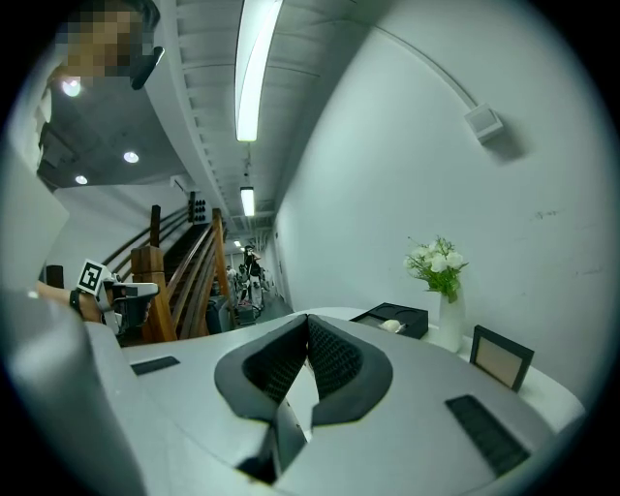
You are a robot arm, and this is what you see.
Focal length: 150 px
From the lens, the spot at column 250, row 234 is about 3982 millimetres away.
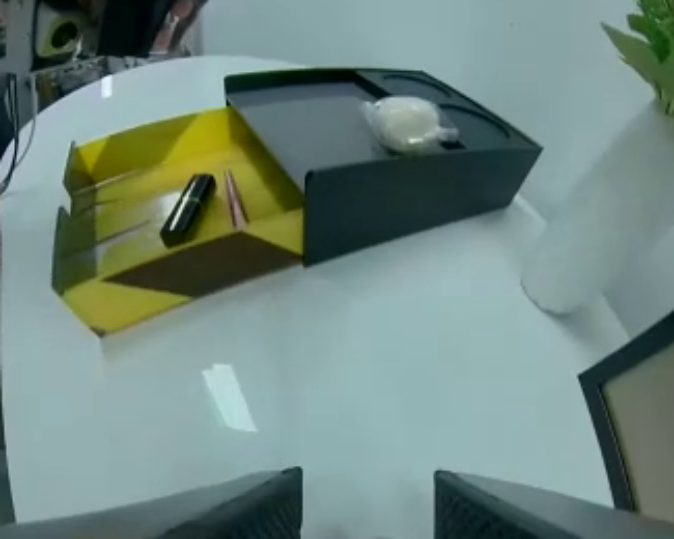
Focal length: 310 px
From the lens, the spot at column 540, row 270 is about 226 millimetres away.
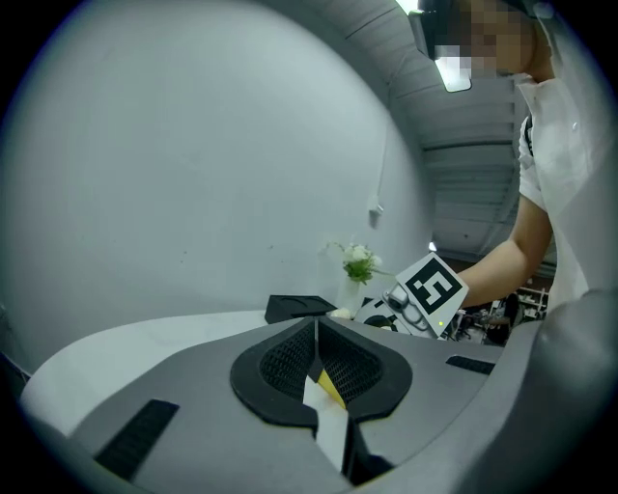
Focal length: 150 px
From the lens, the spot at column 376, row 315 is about 198 millimetres away.
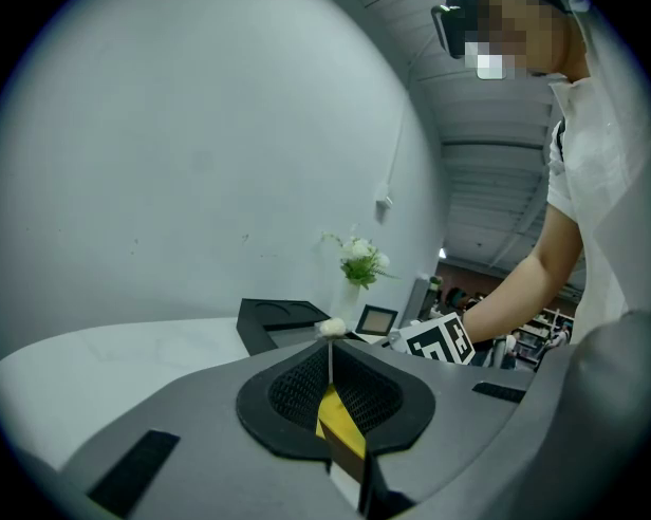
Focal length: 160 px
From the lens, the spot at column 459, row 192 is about 1964 millimetres away.
